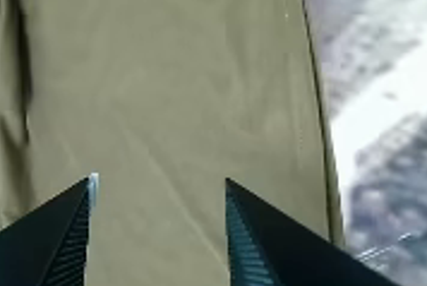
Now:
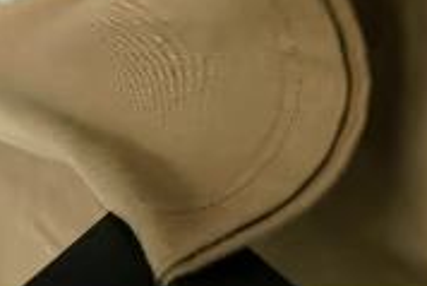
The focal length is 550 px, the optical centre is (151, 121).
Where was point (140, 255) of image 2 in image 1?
on the gripper
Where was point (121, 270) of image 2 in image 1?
on the gripper
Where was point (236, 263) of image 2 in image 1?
on the gripper
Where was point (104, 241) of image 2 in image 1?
on the gripper
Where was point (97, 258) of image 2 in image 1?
on the gripper
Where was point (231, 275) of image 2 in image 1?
on the gripper
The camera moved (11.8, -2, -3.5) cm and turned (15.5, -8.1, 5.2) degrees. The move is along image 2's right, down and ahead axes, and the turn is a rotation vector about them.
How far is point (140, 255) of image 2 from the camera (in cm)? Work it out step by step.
Same point in image 1: it moves with the camera, so can't triangulate
Depth by eye ≈ 11.7 cm
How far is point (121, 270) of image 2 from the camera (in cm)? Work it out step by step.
Same point in image 1: it moves with the camera, so can't triangulate
Depth by eye ≈ 10.9 cm
